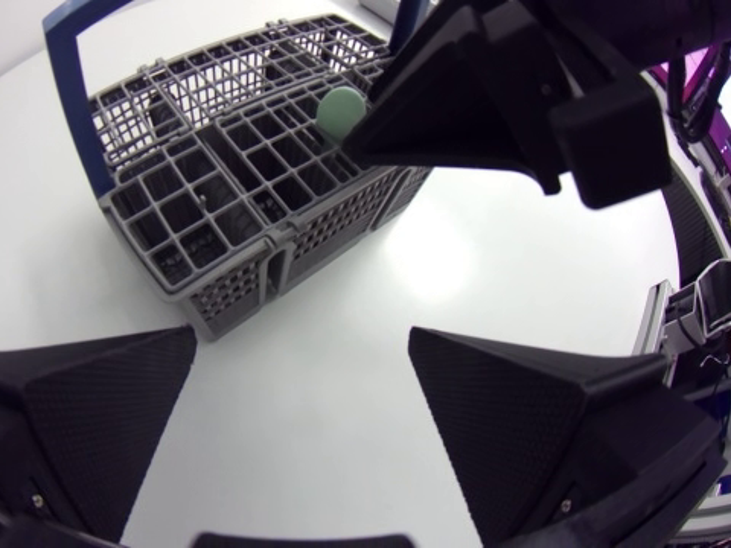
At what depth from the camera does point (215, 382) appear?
21.5cm

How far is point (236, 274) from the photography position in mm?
153

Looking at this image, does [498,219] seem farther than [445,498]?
Yes

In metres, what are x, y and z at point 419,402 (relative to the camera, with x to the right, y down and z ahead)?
(0.044, 0.099, 0.252)

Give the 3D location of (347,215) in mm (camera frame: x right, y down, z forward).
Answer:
(-10, -35, 205)

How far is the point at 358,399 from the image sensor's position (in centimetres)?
24.1

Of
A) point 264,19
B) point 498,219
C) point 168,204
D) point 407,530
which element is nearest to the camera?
point 168,204

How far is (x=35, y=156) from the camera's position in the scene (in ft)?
0.720

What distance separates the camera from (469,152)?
0.099m

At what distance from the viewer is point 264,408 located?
21.9 centimetres

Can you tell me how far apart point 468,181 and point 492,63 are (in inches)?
11.80

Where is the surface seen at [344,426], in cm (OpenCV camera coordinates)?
(-1.1, 11.0, 23.1)

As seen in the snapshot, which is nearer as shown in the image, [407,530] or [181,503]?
[181,503]

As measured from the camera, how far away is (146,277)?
0.377 feet

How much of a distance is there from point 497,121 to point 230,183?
0.112 meters

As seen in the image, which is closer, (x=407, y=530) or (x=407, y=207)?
(x=407, y=530)

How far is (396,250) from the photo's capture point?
0.294 metres

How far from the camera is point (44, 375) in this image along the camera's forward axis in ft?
0.119

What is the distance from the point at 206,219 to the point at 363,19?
0.502 metres

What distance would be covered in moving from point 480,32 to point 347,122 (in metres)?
0.100

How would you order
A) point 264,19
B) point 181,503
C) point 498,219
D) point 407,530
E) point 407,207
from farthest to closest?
1. point 264,19
2. point 498,219
3. point 407,207
4. point 407,530
5. point 181,503

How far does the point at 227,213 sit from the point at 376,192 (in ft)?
0.322

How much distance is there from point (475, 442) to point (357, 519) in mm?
187
